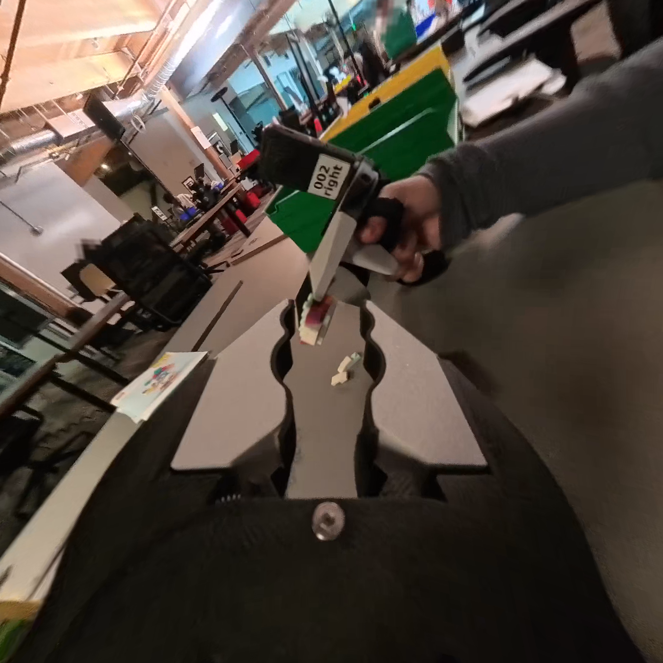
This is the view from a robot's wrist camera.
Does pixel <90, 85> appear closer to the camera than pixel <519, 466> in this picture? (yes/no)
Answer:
no
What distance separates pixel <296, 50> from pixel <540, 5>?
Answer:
13.3 feet
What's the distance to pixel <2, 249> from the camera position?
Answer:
15.7 feet
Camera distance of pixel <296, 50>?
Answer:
12.0 feet
